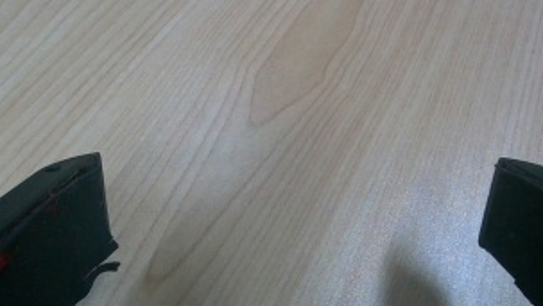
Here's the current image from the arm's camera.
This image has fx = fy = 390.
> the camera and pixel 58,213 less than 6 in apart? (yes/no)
Yes.
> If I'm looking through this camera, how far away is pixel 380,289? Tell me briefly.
Depth: 4.2 in.
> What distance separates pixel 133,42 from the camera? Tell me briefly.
I'd estimate 6.0 in.
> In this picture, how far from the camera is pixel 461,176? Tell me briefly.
Maybe 5.0 in.
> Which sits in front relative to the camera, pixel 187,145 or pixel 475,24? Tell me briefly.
Pixel 187,145 sits closer.
